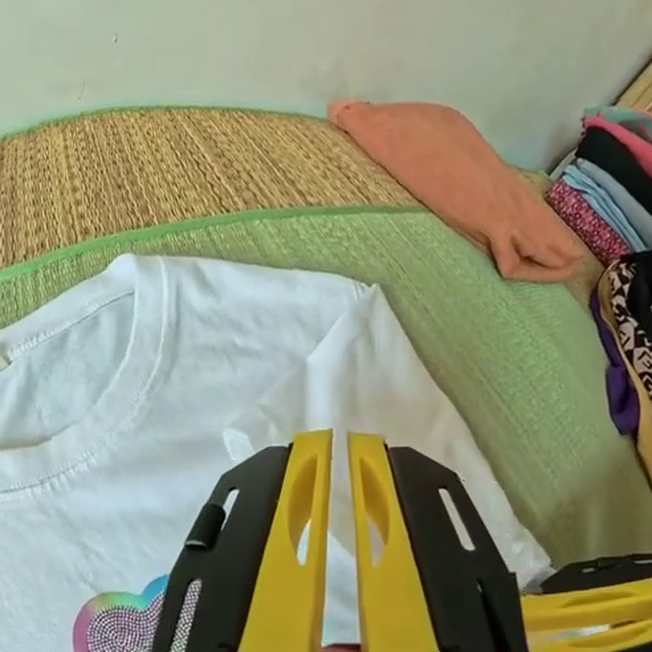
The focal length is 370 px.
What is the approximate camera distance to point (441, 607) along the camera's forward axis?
0.06m

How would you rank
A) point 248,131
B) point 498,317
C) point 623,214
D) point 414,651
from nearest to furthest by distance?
point 414,651, point 498,317, point 248,131, point 623,214

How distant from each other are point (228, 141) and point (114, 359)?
13.93 inches

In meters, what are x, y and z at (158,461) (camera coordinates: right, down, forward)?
(-0.096, 0.071, 0.189)

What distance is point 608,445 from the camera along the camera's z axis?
352 mm

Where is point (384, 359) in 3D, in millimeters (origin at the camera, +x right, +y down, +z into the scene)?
(46, 25, 291)

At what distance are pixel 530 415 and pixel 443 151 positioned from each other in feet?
1.33

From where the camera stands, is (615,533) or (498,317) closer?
(615,533)

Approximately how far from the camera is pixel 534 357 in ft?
1.28

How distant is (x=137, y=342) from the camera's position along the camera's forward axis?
23.1cm

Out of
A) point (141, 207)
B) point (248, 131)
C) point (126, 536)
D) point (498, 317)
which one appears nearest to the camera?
point (126, 536)

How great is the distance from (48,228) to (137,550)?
0.930 feet

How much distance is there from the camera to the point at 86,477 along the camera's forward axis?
169 millimetres

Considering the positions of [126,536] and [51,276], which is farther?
[51,276]

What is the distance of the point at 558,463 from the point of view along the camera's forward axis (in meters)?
0.30

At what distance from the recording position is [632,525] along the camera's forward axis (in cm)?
28.9

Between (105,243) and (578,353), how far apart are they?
55.6cm

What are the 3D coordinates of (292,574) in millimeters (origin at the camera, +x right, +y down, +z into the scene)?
(-8, 50, 64)

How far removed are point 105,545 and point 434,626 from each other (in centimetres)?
17.7

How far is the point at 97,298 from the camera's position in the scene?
0.24m

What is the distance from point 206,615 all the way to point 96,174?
42.4 cm

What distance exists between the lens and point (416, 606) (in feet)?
0.18
